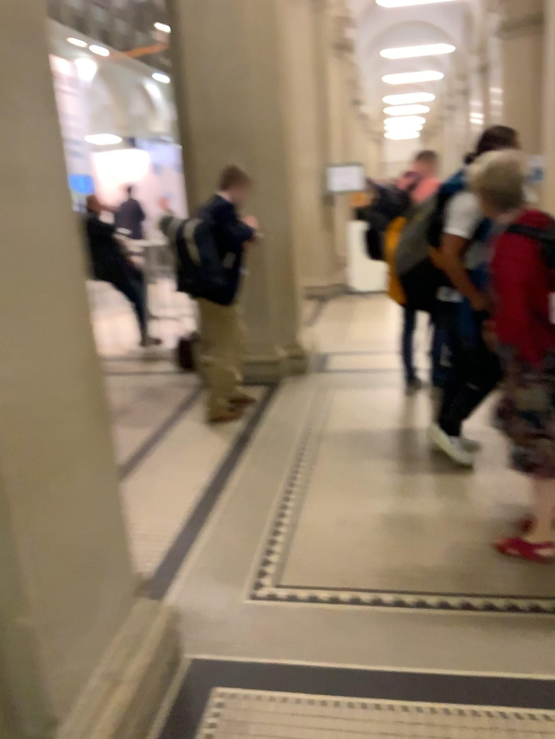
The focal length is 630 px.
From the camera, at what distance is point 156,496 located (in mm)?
3293

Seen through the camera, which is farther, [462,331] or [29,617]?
[462,331]

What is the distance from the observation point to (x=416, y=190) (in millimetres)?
4098

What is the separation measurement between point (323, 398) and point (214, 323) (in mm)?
1040

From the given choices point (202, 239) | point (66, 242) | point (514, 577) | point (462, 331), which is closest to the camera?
point (66, 242)

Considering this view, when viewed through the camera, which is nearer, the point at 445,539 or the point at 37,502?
the point at 37,502

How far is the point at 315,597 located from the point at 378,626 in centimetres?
28

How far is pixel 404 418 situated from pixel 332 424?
48cm

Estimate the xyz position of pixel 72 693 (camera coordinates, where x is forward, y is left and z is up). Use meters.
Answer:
(1.58, 0.52, -0.83)

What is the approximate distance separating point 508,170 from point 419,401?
238cm

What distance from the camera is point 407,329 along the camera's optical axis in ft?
14.9

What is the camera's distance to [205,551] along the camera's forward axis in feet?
8.98

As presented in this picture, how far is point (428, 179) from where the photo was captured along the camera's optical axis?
411 centimetres

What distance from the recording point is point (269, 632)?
2.21m

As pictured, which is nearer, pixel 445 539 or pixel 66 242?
pixel 66 242

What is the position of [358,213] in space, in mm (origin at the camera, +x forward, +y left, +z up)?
(4262, -544, 1049)

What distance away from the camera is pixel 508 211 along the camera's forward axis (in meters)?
2.24

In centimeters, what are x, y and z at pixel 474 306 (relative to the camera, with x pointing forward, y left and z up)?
(239, -75, 23)

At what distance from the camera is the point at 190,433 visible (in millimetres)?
4184

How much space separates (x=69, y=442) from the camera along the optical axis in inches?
63.4

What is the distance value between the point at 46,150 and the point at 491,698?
198 centimetres

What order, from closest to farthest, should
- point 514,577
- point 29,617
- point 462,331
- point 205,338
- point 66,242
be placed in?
point 29,617 < point 66,242 < point 514,577 < point 462,331 < point 205,338

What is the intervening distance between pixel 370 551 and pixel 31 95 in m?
2.09
